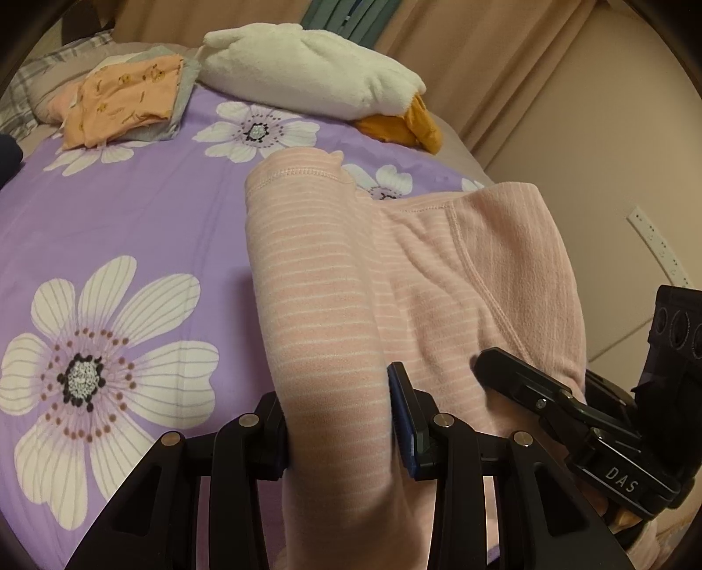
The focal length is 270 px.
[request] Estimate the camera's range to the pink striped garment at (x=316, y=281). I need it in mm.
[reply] 98 mm.
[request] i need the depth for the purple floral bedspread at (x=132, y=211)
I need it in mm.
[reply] 238 mm.
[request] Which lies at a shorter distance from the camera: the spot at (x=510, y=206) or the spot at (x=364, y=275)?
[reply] The spot at (x=364, y=275).
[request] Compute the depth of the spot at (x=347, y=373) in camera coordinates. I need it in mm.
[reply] 87 mm.
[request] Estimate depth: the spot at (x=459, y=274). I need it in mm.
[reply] 153 mm.
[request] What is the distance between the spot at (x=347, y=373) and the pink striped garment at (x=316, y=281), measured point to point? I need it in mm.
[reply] 35 mm.
